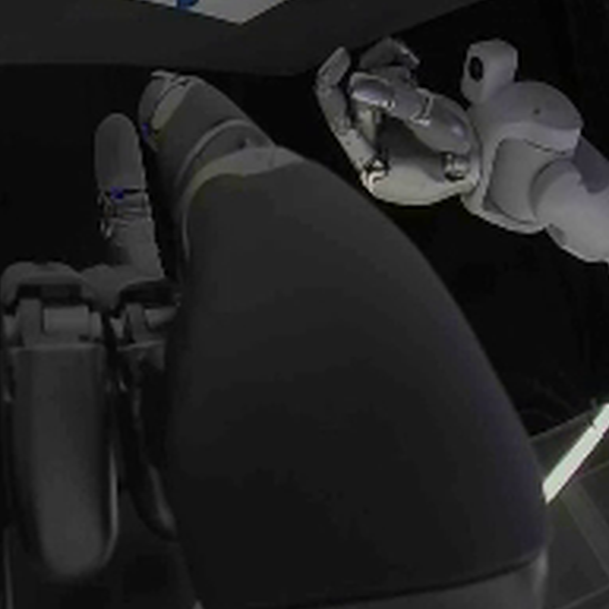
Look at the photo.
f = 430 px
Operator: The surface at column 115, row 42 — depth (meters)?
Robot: 0.317 m from the camera.
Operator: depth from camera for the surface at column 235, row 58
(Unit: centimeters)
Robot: About 52.4 cm.
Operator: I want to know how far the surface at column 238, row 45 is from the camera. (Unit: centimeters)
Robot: Close to 47.5 cm.
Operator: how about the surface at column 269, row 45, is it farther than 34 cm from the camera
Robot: Yes
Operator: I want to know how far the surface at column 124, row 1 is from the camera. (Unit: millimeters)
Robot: It's 251 mm away.
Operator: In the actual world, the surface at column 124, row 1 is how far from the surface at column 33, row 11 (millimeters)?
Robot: Straight line: 70 mm.
